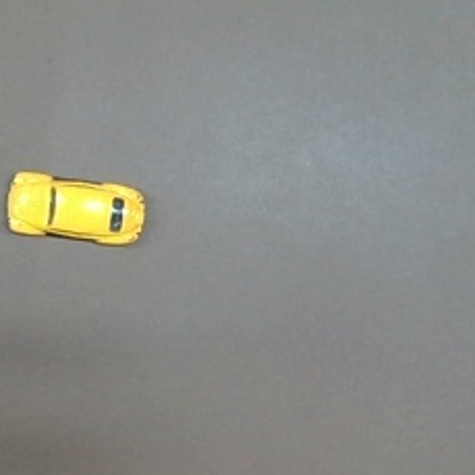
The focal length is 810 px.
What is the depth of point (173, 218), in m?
0.637
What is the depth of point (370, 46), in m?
0.613
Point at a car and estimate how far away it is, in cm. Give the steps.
Location: (75, 210)
Edges: (6, 200), (146, 218)
Size in the image = sqrt((146 - 6)^2 + (218 - 200)^2) = 141 px
Actual size: about 10.6 cm
Distance from the camera = focal length * actual size / size in the image = 810 * 10.6 / 141 = 60.9 cm
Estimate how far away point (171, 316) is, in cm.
64.9
